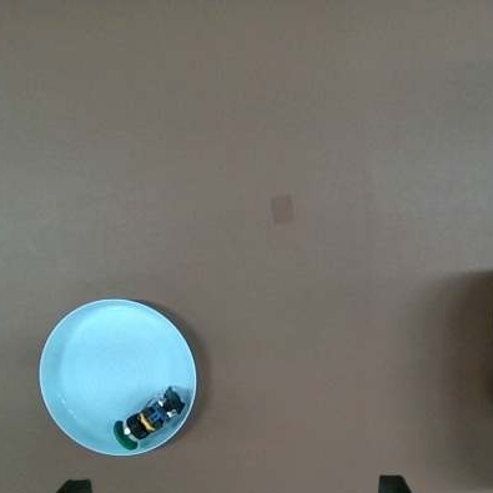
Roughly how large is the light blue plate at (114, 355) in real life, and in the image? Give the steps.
Real size ≈ 18.3 cm
Edge pixels: (40, 377), (195, 377)
Size in pixels = 195 - 40 = 155 px
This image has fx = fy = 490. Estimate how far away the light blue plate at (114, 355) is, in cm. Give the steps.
Depth = focal length · real size / size in pixels = 490 · 18.3 / 155 = 57.9 cm
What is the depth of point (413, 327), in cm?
55.1
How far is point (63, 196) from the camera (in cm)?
56.1
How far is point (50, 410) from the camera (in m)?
0.568
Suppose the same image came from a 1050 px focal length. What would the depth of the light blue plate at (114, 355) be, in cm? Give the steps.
Depth = focal length · real size / size in pixels = 1050 · 18.3 / 155 = 124.0 cm
